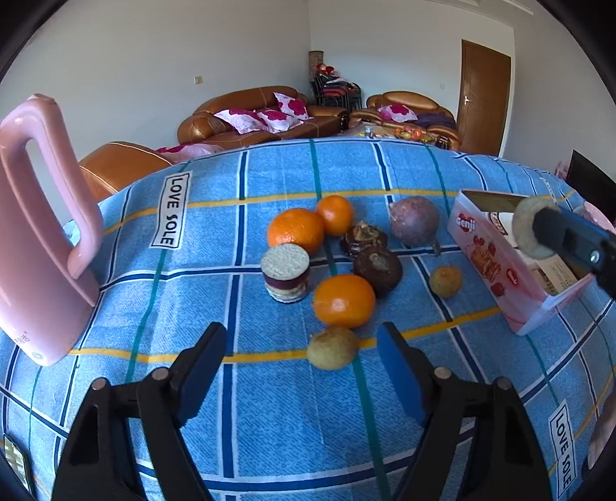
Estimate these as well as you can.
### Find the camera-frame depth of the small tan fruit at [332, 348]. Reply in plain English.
From the lens, the small tan fruit at [332, 348] is about 11.8cm away.

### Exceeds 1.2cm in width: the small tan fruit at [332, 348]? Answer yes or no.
yes

